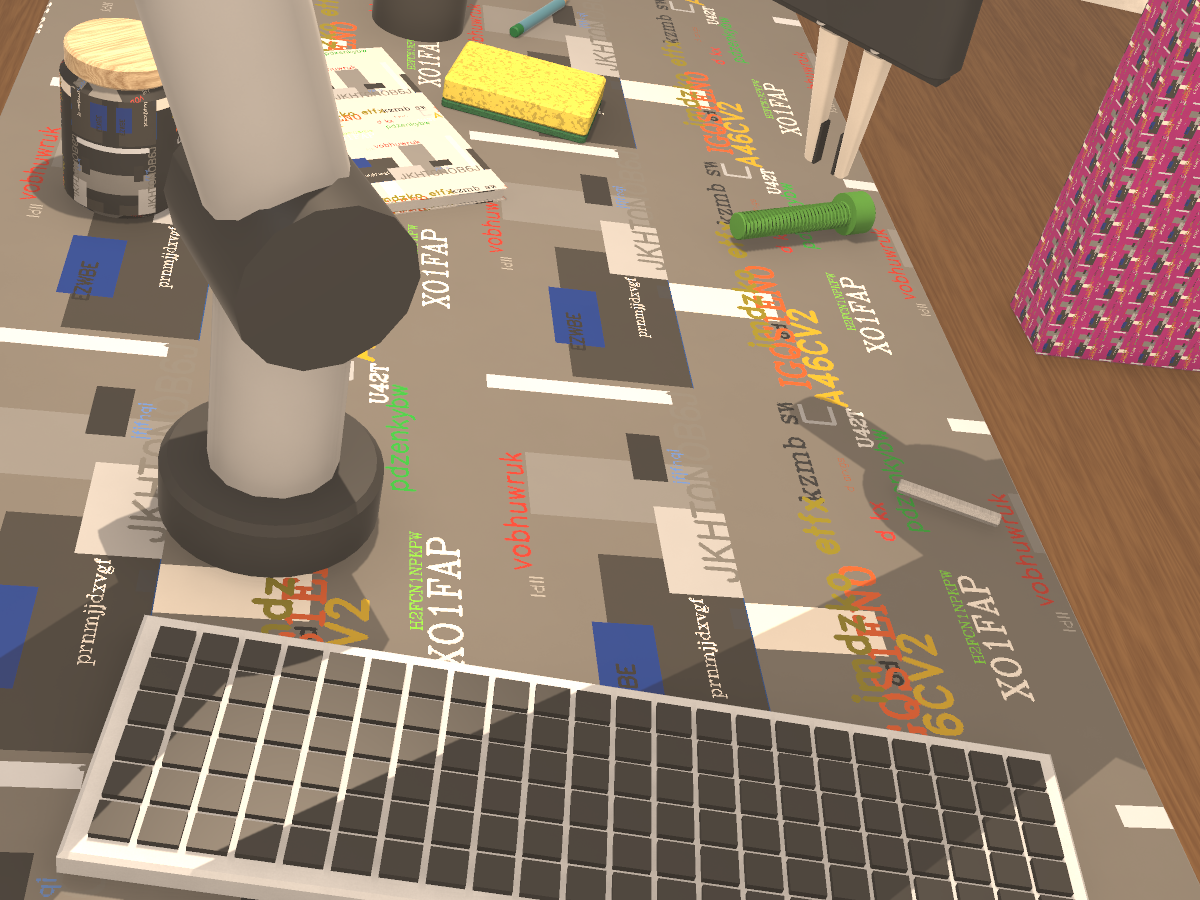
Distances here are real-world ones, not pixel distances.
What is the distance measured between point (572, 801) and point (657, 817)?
0.04 metres

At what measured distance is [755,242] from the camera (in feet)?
3.47

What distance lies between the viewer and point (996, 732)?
0.74 metres

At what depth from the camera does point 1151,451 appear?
2081 millimetres

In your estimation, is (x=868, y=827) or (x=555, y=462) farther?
(x=555, y=462)

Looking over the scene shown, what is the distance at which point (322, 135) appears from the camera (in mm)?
597

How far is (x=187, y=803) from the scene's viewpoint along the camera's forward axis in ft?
1.95

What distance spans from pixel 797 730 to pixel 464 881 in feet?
0.59

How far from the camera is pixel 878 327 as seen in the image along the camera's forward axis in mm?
1004

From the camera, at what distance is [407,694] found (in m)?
0.66

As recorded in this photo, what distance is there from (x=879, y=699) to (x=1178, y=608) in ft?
4.05

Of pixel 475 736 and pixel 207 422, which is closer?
pixel 475 736

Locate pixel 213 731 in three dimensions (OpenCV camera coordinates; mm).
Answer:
(-164, 120, 628)

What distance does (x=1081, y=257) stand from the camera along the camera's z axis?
6.905 feet

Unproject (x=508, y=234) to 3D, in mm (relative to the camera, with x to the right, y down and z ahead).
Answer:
(-62, -146, 1001)

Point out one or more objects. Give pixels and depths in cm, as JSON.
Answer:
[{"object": "bolt", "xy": [808, 218], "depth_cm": 105.7}]

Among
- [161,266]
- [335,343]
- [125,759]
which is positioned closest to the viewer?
[125,759]

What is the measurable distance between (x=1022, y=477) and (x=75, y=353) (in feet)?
4.72
